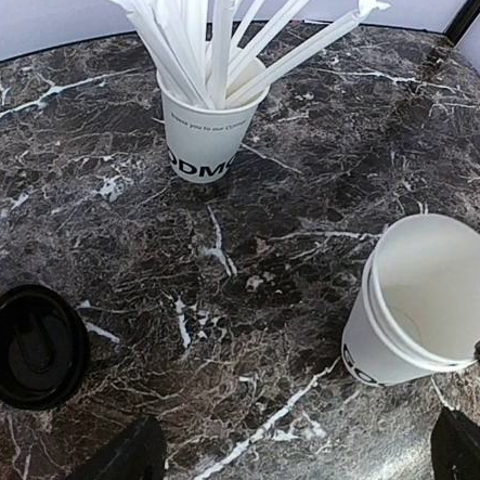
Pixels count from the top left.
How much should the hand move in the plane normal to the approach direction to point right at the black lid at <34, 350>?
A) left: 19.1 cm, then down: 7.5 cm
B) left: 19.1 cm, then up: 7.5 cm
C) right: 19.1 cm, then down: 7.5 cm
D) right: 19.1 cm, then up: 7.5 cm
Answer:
A
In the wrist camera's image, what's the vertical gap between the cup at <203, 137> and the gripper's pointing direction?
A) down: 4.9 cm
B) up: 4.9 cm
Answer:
B
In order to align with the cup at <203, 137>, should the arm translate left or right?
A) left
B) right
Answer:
A
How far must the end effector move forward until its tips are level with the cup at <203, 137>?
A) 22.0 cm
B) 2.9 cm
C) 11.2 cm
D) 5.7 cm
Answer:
A
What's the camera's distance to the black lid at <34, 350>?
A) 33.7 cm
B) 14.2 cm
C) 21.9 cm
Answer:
C
